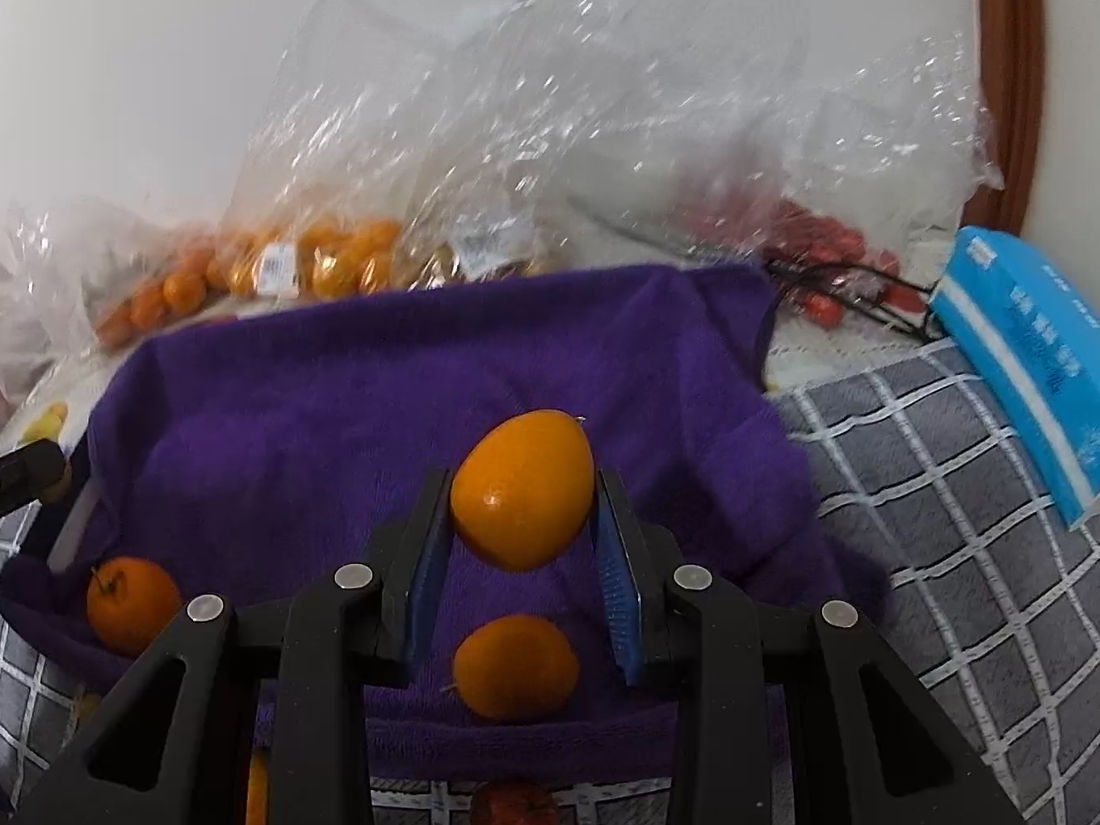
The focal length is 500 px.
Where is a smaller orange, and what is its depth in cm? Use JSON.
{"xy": [183, 289], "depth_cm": 34.9}
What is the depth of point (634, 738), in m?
0.087
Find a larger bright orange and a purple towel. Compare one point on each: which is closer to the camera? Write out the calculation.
Larger bright orange: pixel (524, 490), depth ≈ 10.4 cm
Purple towel: pixel (251, 449), depth ≈ 21.8 cm
Depths: 10.4 < 21.8
Answer: larger bright orange
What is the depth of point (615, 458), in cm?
18.8
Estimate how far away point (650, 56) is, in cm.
17.7
